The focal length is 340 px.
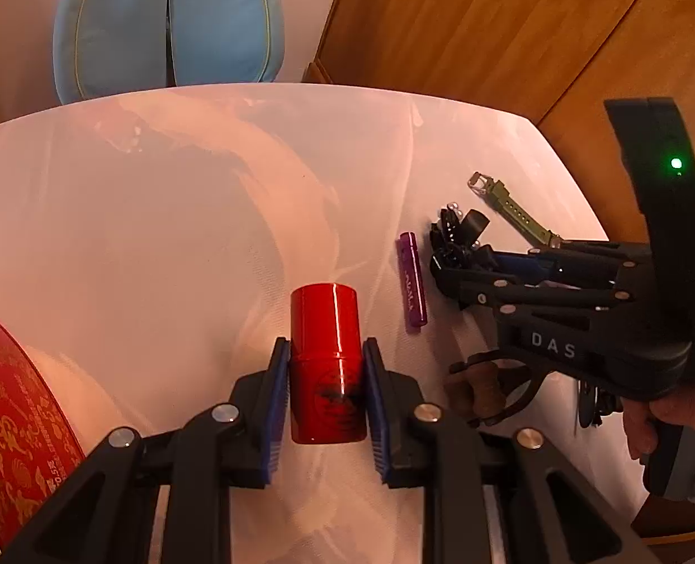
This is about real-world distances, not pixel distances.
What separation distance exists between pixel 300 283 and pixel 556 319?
12.7 centimetres

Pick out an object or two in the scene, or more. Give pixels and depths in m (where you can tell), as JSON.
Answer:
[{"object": "black bow", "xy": [456, 231], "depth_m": 0.200}, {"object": "red tin", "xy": [10, 418]}, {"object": "green watch", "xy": [508, 203], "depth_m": 0.267}]

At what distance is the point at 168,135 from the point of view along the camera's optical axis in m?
0.193

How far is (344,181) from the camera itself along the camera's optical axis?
22.3 cm

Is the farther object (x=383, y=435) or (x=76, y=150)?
(x=76, y=150)

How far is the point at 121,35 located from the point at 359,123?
48.2 centimetres

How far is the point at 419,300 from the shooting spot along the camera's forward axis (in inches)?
7.55

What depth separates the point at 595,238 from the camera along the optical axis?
32.1 cm

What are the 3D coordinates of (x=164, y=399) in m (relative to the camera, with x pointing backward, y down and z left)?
(-0.133, 0.055, 0.082)

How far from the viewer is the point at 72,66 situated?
13.12 inches

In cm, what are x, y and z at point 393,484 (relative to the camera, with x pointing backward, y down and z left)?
(-7.0, 4.7, -1.1)

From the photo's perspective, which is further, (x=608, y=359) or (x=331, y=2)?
(x=331, y=2)

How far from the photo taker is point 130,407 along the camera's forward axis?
12.5 cm

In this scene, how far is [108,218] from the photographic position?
6.18 inches

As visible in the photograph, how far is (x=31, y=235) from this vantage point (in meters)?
0.134

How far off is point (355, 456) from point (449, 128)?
0.958 feet

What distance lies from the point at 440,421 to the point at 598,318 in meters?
0.079

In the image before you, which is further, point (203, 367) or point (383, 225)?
point (383, 225)
